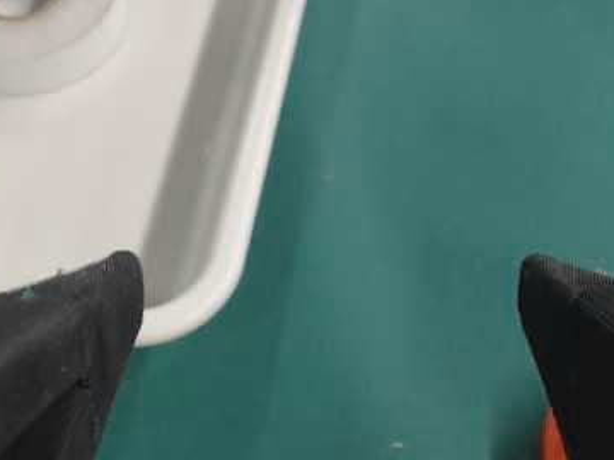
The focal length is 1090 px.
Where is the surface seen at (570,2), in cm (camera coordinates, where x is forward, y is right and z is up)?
(43.7, 10.6, 9.2)

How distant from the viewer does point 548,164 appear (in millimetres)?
395

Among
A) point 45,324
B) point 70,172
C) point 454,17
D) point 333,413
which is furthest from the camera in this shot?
point 454,17

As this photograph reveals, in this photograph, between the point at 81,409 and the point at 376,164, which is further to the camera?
the point at 376,164

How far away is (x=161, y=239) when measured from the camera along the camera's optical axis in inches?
14.68

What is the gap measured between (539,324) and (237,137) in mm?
212

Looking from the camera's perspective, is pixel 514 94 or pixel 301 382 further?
pixel 514 94

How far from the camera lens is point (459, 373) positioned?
35.0cm

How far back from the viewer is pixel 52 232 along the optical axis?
37.4 cm

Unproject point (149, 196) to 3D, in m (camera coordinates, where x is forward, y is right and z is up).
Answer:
(0.382, -0.055, 0.012)

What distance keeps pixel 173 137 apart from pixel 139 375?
94 millimetres

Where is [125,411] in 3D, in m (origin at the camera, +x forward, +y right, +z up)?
(0.341, -0.057, -0.057)

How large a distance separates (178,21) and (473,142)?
0.408ft

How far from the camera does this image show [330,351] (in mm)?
353

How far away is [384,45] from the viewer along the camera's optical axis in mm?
423

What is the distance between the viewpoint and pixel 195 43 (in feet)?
1.38

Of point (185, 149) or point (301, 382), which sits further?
point (185, 149)

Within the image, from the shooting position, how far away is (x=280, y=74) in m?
0.36

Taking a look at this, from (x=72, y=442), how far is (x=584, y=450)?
0.07 meters

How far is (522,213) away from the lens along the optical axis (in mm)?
383

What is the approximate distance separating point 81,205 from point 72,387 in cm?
24.5

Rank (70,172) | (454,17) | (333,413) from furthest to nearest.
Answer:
(454,17)
(70,172)
(333,413)

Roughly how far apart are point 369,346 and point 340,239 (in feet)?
0.14
